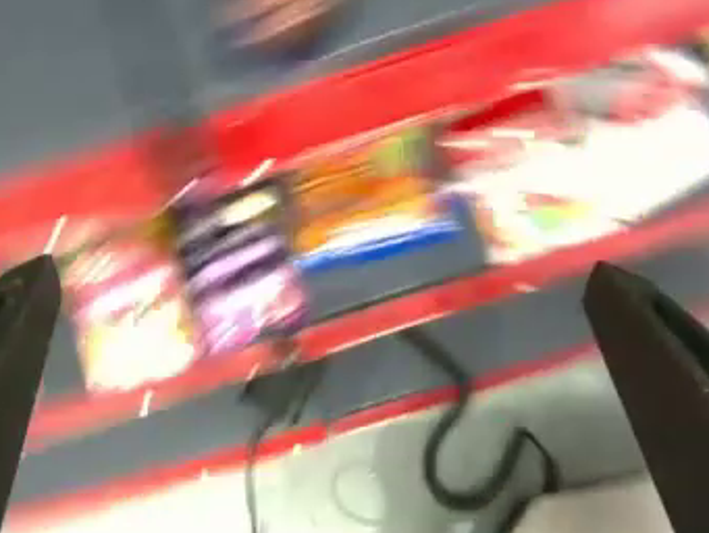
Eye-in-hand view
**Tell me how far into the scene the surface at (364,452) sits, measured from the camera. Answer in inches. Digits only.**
43.4

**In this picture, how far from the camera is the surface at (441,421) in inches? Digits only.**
43.7

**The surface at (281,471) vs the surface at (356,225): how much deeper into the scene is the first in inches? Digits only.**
15.3

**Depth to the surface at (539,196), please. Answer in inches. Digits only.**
28.5

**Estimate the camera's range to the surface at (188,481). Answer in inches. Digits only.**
42.9

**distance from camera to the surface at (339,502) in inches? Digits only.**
42.8

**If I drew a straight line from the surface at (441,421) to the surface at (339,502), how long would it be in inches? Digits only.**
8.3

